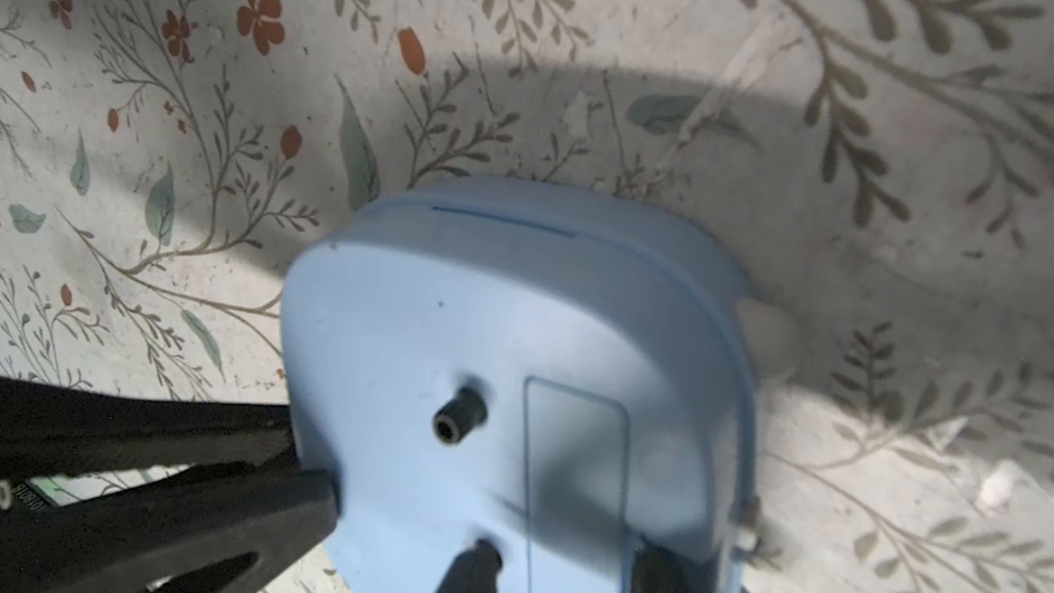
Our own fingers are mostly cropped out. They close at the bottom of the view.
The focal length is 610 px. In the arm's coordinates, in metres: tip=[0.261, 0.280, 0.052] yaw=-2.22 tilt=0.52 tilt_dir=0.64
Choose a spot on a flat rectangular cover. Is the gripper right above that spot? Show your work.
Flat rectangular cover: pixel (577, 503)
Where the gripper would land: (586, 556)
Error right in the image ≈ -0.001 m
Error up in the image ≈ 0.010 m
Image right, in the arm's axes = (cos(yaw), sin(yaw)) = (cos(-2.22), sin(-2.22)) = (-0.605, -0.797)
Image up, in the arm's axes = (-sin(yaw), cos(yaw)) = (0.797, -0.605)
Move = error right * image right + error up * image up = -0.001 * (-0.605, -0.797) + 0.010 * (0.797, -0.605) = (0.009, -0.005) m
New position = tip + move = (0.261, 0.280) + (0.009, -0.005) = (0.270, 0.275) m
Distance to move = sqrt(0.009^2 + (-0.005)^2) = 0.010 m
Lined up (within 0.02 m)? 0.010 < 0.02, so yes
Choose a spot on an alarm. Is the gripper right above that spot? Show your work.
Alarm: pixel (522, 343)
Where the gripper would land: (586, 556)
Error right in the image ≈ -0.011 m
Error up in the image ≈ 0.034 m
Image right, in the arm's axes = (cos(yaw), sin(yaw)) = (cos(-2.22), sin(-2.22)) = (-0.605, -0.797)
Image up, in the arm's axes = (-sin(yaw), cos(yaw)) = (0.797, -0.605)
Move = error right * image right + error up * image up = -0.011 * (-0.605, -0.797) + 0.034 * (0.797, -0.605) = (0.034, -0.012) m
New position = tip + move = (0.261, 0.280) + (0.034, -0.012) = (0.295, 0.268) m
Distance to move = sqrt(0.034^2 + (-0.012)^2) = 0.036 m
Lined up (within 0.02 m)? 0.036 >= 0.02, so no
